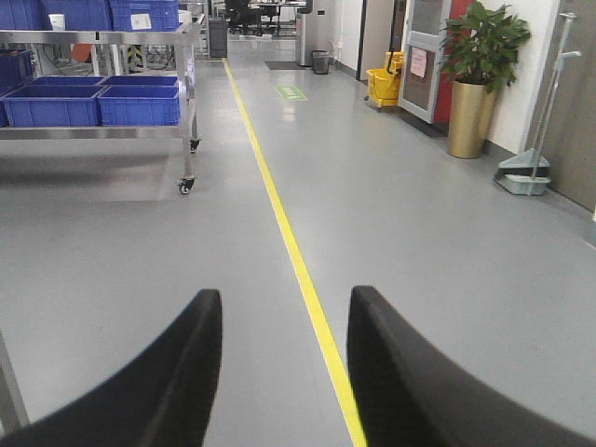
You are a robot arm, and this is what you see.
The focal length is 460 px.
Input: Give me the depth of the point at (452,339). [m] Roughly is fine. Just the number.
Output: 1.6
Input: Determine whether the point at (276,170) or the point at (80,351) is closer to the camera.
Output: point at (80,351)
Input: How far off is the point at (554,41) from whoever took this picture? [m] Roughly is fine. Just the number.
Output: 2.7
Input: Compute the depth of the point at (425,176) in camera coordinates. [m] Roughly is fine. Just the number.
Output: 3.1
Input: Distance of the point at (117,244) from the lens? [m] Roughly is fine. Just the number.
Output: 2.1
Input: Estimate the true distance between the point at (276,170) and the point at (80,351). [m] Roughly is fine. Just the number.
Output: 1.8
